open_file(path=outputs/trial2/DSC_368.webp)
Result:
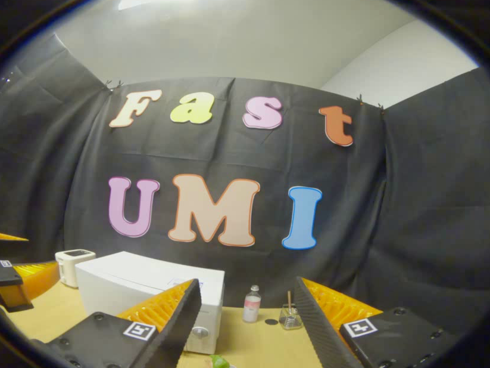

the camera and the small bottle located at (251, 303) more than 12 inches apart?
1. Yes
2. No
1.
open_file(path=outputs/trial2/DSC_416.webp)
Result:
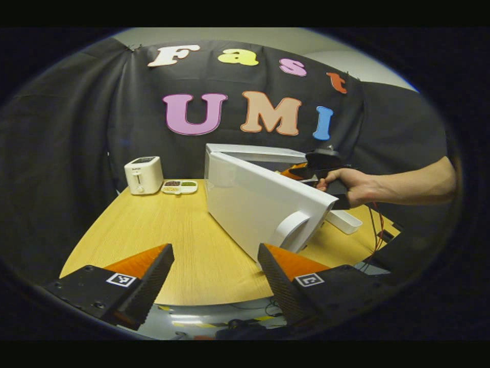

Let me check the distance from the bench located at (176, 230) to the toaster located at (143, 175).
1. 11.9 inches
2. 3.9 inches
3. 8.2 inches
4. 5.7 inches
1.
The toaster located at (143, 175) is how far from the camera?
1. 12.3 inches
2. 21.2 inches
2.
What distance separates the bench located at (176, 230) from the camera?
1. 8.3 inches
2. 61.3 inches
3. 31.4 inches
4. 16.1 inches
4.
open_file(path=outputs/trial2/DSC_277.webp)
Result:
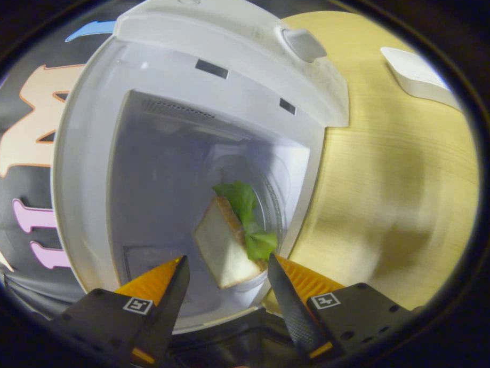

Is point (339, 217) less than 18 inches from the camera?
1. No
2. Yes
2.
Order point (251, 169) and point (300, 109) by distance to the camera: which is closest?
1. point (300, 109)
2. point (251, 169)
1.
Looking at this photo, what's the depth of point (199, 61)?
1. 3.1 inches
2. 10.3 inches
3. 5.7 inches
1.
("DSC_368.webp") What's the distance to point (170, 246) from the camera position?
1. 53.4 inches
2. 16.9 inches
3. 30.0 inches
3.
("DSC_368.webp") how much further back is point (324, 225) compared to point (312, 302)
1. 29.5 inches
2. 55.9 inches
1.
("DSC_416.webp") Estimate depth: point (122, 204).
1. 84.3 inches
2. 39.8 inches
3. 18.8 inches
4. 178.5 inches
3.
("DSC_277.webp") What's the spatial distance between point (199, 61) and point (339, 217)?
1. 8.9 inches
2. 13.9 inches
1.
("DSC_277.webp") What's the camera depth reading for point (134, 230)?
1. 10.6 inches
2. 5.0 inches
1.
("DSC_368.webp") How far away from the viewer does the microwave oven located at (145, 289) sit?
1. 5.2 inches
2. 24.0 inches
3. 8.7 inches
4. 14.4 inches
4.
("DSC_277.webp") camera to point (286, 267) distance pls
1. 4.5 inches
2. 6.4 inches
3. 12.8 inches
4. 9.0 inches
1.
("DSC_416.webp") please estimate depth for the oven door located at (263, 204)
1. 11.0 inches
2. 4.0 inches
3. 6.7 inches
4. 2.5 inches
1.
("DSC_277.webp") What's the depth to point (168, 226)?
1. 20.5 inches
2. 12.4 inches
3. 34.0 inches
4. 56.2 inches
2.
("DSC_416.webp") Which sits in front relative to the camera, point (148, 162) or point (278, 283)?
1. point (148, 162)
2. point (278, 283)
2.
